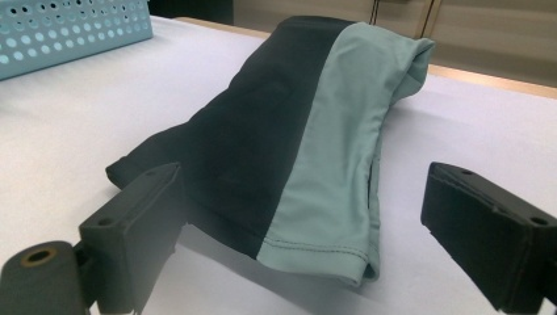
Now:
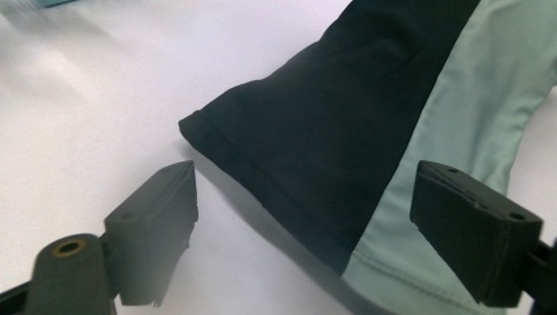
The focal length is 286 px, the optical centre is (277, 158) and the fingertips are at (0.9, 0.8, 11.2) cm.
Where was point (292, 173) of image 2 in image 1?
[210, 191]
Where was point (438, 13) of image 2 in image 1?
[304, 60]
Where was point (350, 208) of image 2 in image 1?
[258, 207]
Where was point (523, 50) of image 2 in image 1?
[365, 78]
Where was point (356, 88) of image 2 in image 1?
[255, 120]
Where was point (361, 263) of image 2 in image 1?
[271, 245]
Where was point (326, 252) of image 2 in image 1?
[242, 244]
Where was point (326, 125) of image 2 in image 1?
[234, 150]
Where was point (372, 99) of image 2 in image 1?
[267, 125]
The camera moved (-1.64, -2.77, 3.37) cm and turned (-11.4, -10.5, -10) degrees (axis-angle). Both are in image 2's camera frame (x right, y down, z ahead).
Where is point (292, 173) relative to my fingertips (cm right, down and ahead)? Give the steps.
Same point in image 1: (210, 191)
Lens distortion: small
Corrected for the turn = (210, 191) rotated by (11.4, 10.5, 10) degrees = (264, 127)
Parallax in y = 127 - 173 = -46 px
Pixels from centre = 127 - 158 = -31 px
Depth = (focal length · move down - pixels from centre · move ahead) / parallax = (286 · (-2.77) - (-31) · 3.37) / (-46) = (-792.22 - (-104.47)) / (-46) = -687.75 / (-46) = 15.0 cm
Right of the camera = (x - centre x) · depth / focal length = (292 - 277) · 15.0 / 286 = 0.8 cm
Down from the camera = (y - centre y) · depth / focal length = (173 - 158) · 15.0 / 286 = 0.8 cm
Offset = (right, down, depth) - fingertips = (0.8, 0.8, 15.0) - (0.9, 0.8, 11.2) = (-0.1, 0.0, 3.8) cm
Would the fingertips close on that exact spot? no
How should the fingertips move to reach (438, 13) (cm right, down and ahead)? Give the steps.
Same point in image 1: (304, 60)
Lens distortion: small
Corrected for the turn = (304, 60) rotated by (11.4, 10.5, 10) degrees = (388, -3)
Parallax in x = 388 - 438 = -50 px
Pixels from centre = 388 - 277 = 111 px
Depth = (focal length · move right - pixels from centre · move ahead) / parallax = (286 · (-1.64) - 111 · 3.37) / (-50) = (-469.04 - 374.07) / (-50) = -843.11 / (-50) = 16.9 cm
Right of the camera = (x - centre x) · depth / focal length = (438 - 277) · 16.9 / 286 = 9.5 cm
Down from the camera = (y - centre y) · depth / focal length = (13 - 158) · 16.9 / 286 = -8.6 cm
Offset = (right, down, depth) - fingertips = (9.5, -8.6, 16.9) - (0.9, 0.8, 11.2) = (8.6, -9.4, 5.7) cm
Would the fingertips close on that exact spot? no
